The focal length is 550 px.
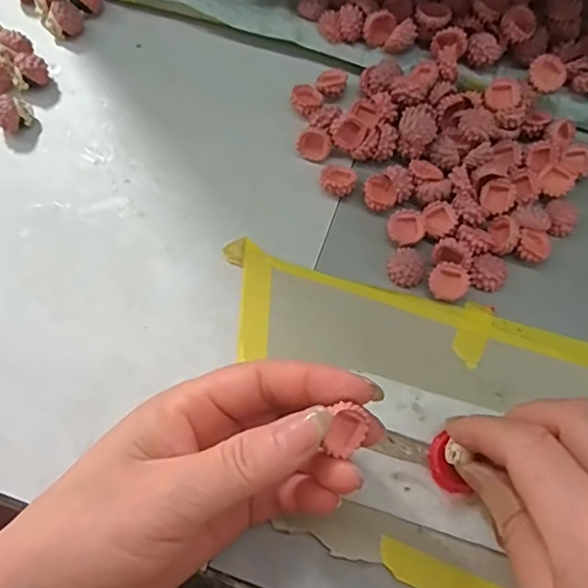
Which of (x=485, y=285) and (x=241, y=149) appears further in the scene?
(x=241, y=149)

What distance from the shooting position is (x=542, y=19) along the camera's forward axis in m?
0.320

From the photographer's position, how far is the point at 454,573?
23.6cm

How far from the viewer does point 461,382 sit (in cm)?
27.0

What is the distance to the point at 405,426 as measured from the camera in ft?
0.843

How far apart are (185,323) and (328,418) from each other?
111 mm

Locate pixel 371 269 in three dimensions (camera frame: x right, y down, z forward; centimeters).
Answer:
(4.1, -1.3, 29.3)

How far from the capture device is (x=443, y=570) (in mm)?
236

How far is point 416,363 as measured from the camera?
27.5cm

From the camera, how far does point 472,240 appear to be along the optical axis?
0.925ft

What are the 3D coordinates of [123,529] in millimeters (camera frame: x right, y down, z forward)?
(-56, 78, 182)

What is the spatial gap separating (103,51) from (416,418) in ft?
0.974

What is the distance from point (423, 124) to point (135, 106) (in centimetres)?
17.4

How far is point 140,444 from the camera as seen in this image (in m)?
0.199

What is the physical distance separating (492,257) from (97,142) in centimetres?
23.1

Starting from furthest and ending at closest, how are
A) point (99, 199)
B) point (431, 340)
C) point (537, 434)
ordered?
point (99, 199) → point (431, 340) → point (537, 434)

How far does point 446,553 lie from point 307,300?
5.23 inches

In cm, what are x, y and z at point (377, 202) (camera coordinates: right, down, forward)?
(4.5, -5.0, 29.7)

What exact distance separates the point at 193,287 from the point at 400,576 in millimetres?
167

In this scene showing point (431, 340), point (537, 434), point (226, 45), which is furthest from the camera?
point (226, 45)

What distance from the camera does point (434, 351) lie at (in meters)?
0.275

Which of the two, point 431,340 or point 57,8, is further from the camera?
point 57,8

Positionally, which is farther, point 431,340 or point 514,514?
point 431,340
